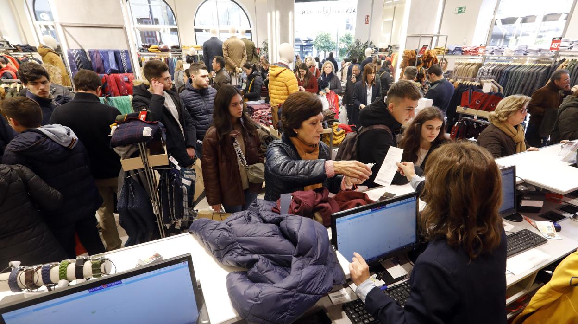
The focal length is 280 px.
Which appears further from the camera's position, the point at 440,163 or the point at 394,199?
the point at 394,199

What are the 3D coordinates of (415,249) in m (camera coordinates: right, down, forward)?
(0.79, 0.55, 1.74)

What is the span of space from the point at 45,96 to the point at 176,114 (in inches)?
60.6

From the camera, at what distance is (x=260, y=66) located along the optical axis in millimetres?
7684

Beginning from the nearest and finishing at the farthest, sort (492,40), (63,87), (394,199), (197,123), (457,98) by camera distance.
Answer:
(394,199)
(197,123)
(63,87)
(457,98)
(492,40)

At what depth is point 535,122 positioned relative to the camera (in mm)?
4516

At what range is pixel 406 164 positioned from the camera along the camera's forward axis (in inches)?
77.6

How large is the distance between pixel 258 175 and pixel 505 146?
2634 mm

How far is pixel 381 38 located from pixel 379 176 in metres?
11.7

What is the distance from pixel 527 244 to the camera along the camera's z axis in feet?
6.48

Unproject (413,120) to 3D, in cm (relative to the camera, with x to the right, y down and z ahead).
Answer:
(118, -39, 261)

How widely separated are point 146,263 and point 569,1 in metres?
12.0

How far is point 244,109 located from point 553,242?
280 centimetres

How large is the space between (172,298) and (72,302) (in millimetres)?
308

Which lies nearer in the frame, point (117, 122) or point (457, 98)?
point (117, 122)

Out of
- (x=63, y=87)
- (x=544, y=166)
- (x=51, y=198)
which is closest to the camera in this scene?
(x=51, y=198)

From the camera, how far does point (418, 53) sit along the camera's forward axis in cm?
716

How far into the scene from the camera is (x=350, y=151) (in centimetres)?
268

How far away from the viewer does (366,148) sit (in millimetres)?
2367

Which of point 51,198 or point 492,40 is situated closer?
point 51,198

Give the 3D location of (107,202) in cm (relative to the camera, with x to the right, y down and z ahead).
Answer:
(-196, 43, 297)

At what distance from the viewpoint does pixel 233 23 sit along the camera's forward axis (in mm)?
14969

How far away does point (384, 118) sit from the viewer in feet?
7.66
